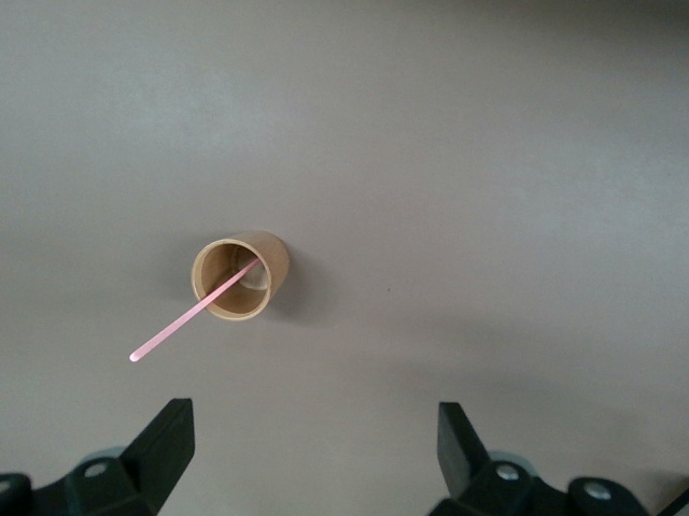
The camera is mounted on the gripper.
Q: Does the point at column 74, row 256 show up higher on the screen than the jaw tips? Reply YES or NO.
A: YES
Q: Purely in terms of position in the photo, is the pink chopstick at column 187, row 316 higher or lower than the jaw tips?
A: Higher
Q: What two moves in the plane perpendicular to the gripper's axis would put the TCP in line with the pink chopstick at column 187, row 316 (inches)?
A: Left: 5.5 in and down: 0.8 in
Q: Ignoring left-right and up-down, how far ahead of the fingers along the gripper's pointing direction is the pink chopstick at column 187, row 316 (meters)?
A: 0.232 m
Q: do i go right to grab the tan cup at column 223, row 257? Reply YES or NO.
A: NO
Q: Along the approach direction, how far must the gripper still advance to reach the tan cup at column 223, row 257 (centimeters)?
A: 31.9 cm
